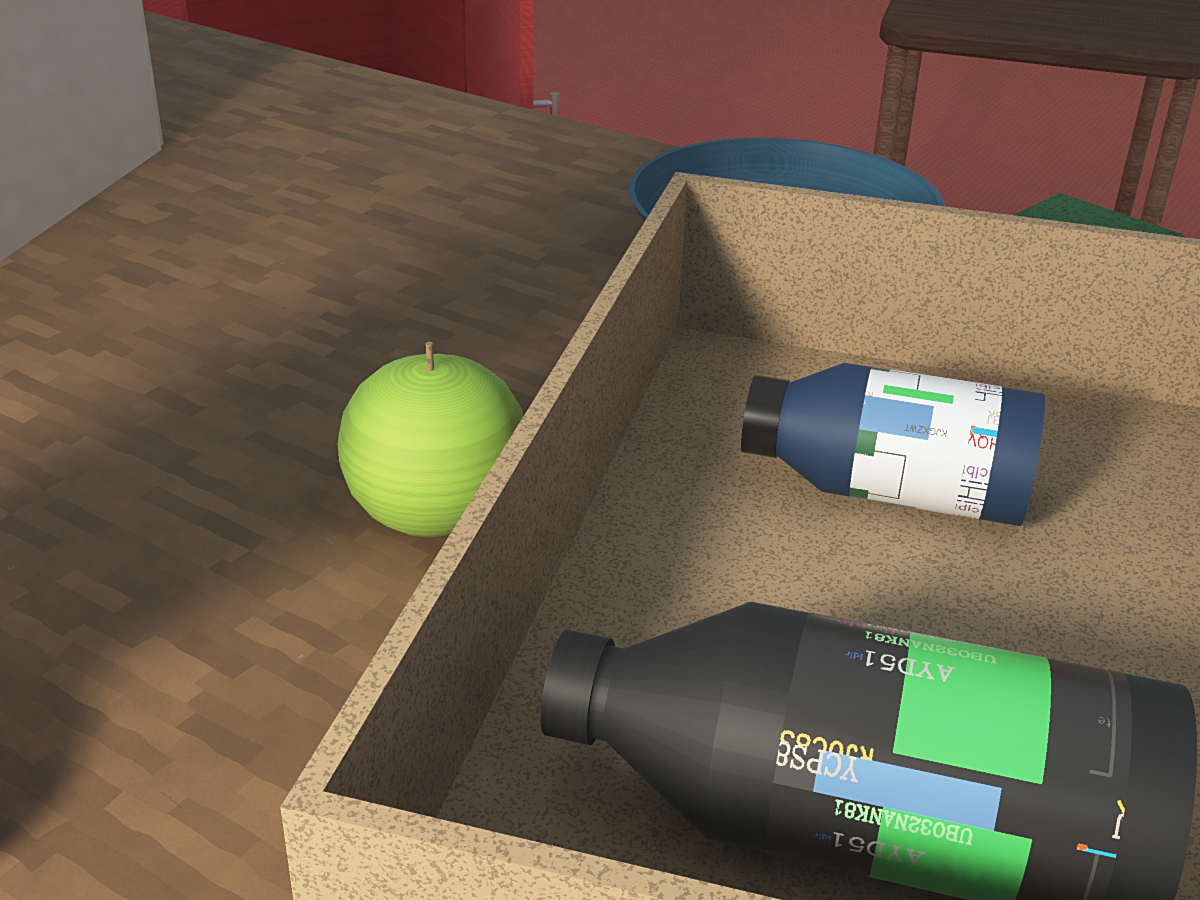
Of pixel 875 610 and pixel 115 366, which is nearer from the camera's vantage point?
pixel 875 610

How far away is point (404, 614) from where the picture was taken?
35.4 centimetres

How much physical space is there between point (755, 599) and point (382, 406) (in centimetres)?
14.3

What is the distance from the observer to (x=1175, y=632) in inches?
18.43

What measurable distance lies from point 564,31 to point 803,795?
3257 mm

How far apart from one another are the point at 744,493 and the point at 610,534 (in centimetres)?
5.8

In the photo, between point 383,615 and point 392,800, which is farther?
point 383,615

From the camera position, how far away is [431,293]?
66.9cm

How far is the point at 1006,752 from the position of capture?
0.337 m

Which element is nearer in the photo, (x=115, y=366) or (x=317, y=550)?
(x=317, y=550)

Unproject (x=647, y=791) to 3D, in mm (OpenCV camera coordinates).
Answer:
(14, 98, 402)

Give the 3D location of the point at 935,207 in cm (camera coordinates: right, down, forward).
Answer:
(14.0, -10.1, 58.3)

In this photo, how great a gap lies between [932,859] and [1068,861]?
3.2cm

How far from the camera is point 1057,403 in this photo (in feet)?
1.943

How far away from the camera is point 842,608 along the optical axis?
474mm

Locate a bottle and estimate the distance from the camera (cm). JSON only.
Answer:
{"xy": [902, 438], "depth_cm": 49.5}

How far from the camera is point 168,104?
87.9cm

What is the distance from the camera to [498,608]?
1.375ft
